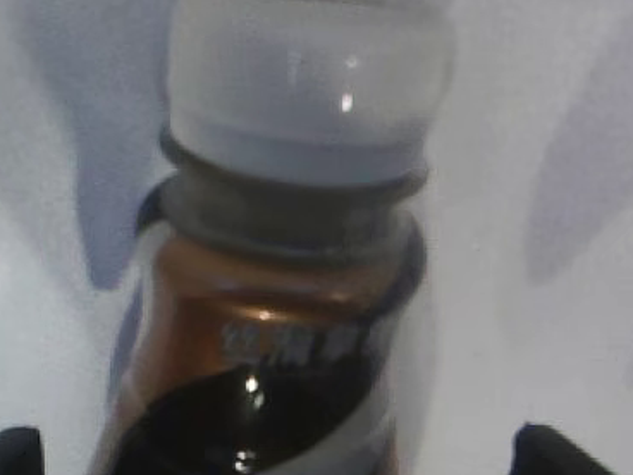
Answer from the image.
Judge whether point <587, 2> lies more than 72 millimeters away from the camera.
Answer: Yep.
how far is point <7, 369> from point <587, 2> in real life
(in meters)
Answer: 0.109 meters.
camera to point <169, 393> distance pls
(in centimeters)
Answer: 10.2 centimeters.
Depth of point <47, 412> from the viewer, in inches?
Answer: 5.9 inches.
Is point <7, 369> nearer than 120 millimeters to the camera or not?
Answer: Nope.
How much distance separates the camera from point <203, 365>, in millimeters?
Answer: 98 millimeters.
